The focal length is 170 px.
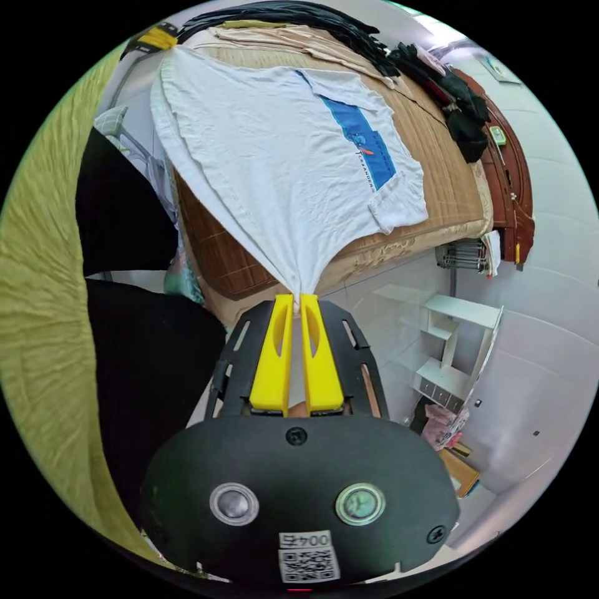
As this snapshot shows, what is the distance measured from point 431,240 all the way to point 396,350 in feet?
5.10

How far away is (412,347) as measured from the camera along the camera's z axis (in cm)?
209.1

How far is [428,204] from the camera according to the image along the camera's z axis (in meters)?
0.67

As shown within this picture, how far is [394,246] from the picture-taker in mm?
642

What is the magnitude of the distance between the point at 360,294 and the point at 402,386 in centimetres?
191.4

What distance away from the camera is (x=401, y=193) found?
1.824 ft

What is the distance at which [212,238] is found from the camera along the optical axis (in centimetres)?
36.1

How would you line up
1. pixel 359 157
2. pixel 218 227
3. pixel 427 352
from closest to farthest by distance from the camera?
pixel 218 227 → pixel 359 157 → pixel 427 352

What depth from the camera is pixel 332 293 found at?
4.491 ft

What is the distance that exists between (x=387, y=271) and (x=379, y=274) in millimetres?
114

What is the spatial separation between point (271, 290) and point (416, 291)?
203.9 cm

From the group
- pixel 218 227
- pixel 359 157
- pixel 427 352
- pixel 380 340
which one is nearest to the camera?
pixel 218 227

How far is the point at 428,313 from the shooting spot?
6.246 feet

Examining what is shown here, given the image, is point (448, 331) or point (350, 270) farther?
point (448, 331)

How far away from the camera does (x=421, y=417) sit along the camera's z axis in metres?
2.67

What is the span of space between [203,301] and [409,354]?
8.374 feet

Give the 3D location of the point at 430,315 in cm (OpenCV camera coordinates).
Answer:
(168.8, 14.5, 189.5)

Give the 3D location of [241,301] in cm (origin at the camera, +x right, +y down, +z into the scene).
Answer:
(-14.8, -0.8, 42.4)

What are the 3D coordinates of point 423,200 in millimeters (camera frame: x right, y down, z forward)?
(570, -477, 599)

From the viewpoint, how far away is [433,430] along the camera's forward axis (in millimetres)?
2353

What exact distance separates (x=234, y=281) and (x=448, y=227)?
121.6 cm

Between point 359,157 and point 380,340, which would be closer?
point 359,157

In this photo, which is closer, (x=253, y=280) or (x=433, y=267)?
(x=253, y=280)
